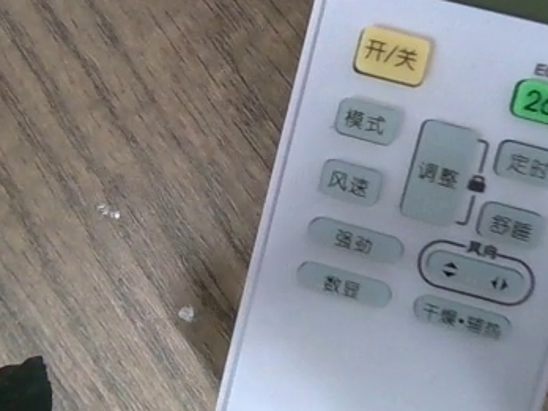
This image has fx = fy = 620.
In terms of distance from the camera, does the spot at x=49, y=342 exceed the spot at x=276, y=320? Write 1 for yes and 0 for no. Answer: 1
In terms of distance from the camera, does the spot at x=301, y=218 exceed the spot at x=162, y=145? Write 1 for yes and 0 for no. Answer: 0
In terms of distance from the camera, does the spot at x=446, y=287 exceed the spot at x=114, y=189? Write 1 for yes and 0 for no. Answer: 0
What is the true 3D distance from the spot at x=301, y=218 to the spot at x=162, y=145? Answer: 3.7 centimeters
Length of the straight line joining the spot at x=276, y=320 and the spot at x=49, y=342? Answer: 5.7 centimeters
Any idea how far the spot at x=446, y=287 is from the spot at x=114, y=189? Answer: 7.0 centimeters
